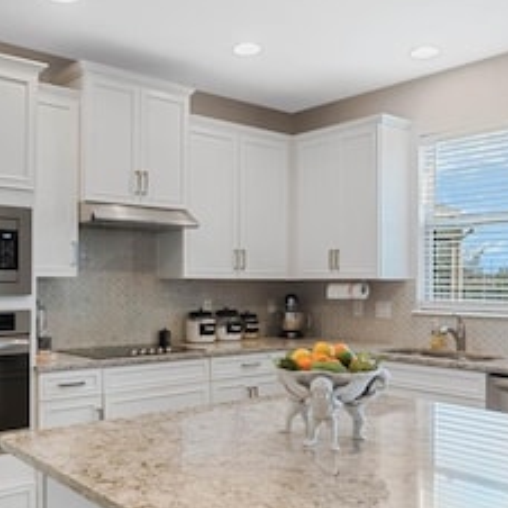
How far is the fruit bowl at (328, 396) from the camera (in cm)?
174.1
